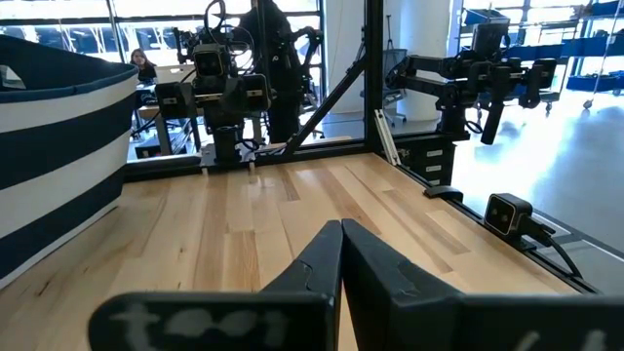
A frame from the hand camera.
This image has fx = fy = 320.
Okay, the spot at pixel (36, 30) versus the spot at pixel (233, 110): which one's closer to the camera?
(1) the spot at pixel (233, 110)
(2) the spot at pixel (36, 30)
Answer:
1
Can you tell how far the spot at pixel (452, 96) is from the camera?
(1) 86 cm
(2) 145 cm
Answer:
1
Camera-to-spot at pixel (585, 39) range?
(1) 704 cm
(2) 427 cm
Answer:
2
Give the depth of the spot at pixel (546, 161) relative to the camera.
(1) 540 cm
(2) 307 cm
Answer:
2
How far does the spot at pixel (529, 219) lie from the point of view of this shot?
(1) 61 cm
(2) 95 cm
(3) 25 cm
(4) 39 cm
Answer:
4
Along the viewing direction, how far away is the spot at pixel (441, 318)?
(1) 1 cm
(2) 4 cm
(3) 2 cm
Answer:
2
